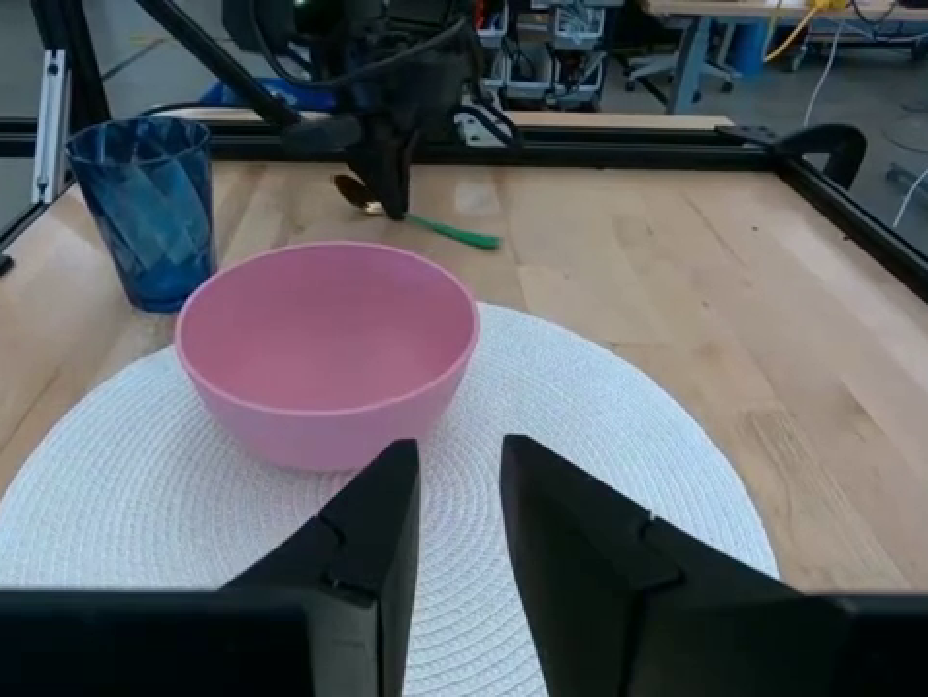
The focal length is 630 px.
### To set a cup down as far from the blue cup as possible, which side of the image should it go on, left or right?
Right.

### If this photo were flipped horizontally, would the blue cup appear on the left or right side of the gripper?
Right.

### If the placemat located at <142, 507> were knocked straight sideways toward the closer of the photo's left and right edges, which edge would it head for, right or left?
Left.

